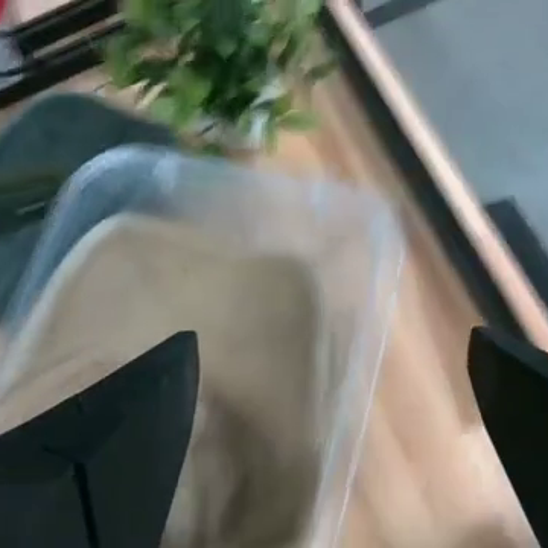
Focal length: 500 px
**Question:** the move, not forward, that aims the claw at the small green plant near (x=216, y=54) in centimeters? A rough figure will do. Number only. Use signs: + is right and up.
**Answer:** (-6, 8)

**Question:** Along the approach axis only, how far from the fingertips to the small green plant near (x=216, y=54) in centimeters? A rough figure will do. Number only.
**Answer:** 27

